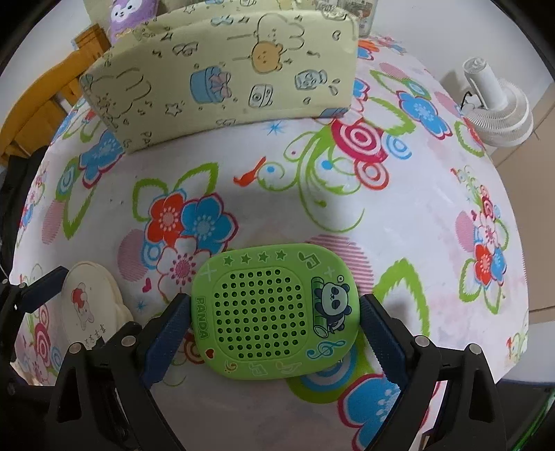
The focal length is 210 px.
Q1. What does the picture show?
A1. A black gripper is around a green perforated case with a cartoon animal on it, on a floral-patterned surface with a patterned box behind it.

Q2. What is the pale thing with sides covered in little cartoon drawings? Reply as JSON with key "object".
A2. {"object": "box"}

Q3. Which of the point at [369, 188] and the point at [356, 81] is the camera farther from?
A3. The point at [356, 81].

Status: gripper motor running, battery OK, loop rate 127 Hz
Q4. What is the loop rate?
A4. 127 Hz

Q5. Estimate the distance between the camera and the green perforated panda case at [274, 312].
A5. 0.105 metres.

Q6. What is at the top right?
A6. It looks like a small white fan.

